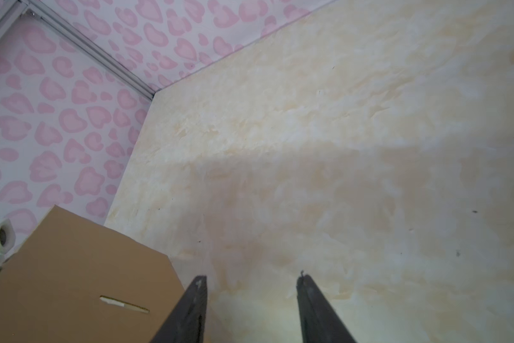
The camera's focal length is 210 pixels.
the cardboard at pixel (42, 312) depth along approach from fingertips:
26 millimetres
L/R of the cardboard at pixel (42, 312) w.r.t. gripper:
Left
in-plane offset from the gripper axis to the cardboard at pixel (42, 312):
Left: 145 millimetres, down: 64 millimetres
